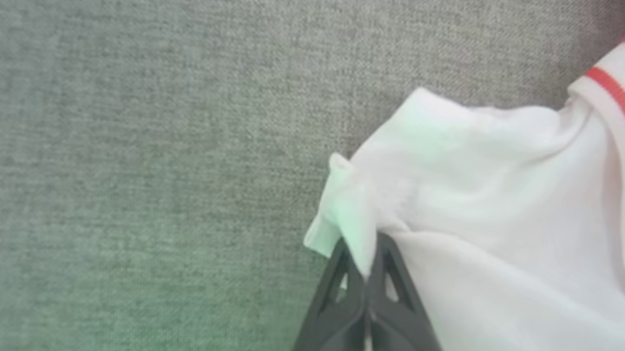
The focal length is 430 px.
[INFO] the white sleeve located at <515, 292> depth estimate: 94 mm
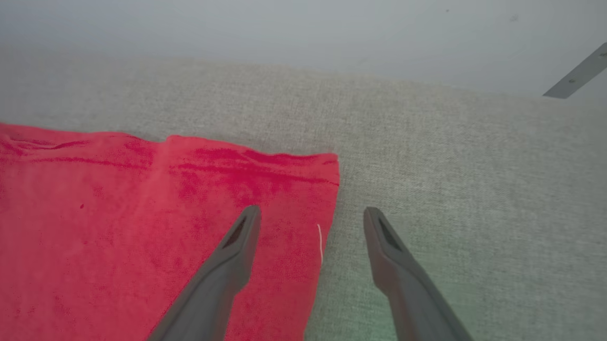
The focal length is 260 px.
[INFO] pixel <245, 143> depth estimate: 195 mm
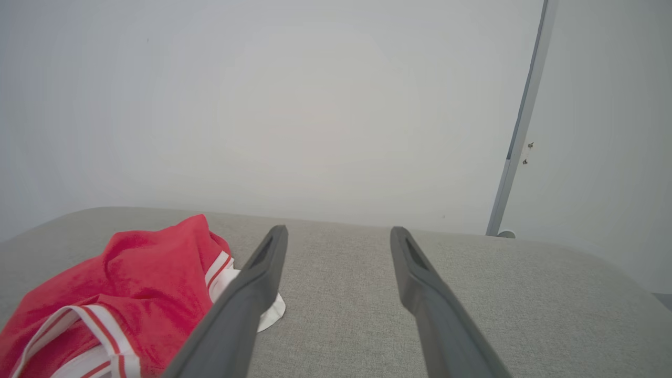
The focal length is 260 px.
[INFO] the garment located at <125, 294> depth estimate: 227 mm
